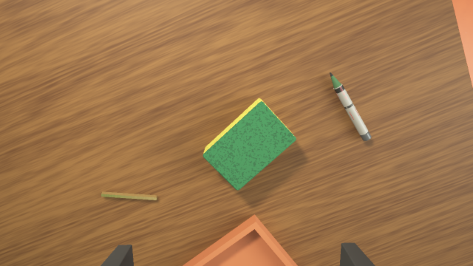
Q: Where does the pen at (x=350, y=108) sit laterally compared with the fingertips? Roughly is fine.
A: Right: 13 cm
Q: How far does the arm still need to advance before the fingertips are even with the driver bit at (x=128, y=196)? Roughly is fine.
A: 24 cm
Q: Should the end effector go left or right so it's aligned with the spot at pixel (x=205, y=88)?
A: Left
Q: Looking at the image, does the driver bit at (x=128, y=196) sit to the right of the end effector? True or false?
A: False
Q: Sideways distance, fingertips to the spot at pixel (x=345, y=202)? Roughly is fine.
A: Right: 14 cm
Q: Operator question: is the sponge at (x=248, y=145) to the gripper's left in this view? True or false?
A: False
